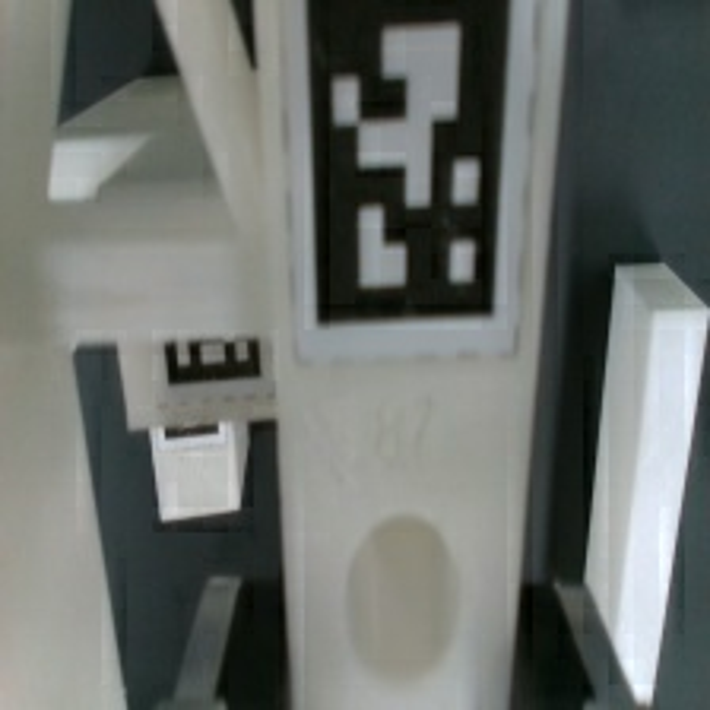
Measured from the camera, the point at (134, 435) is 0.224 m away.
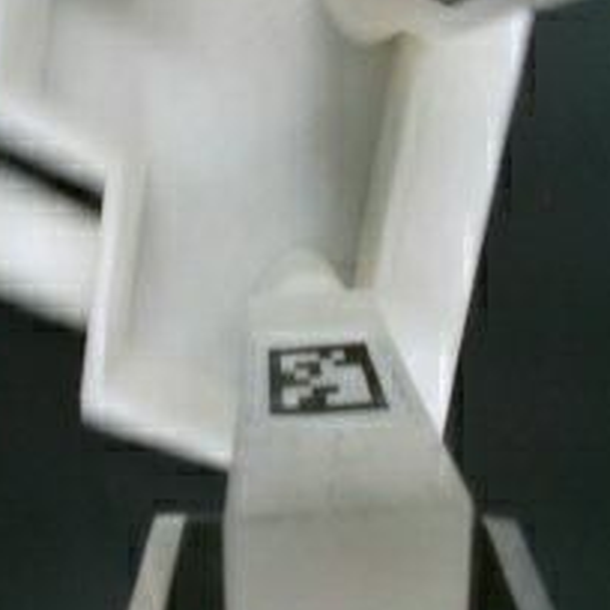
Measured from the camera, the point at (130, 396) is 0.120 m away.
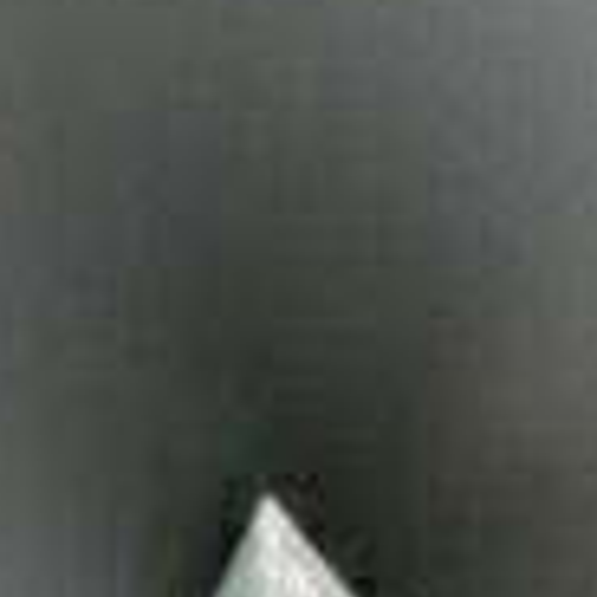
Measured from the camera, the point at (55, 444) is 0.098 m away.
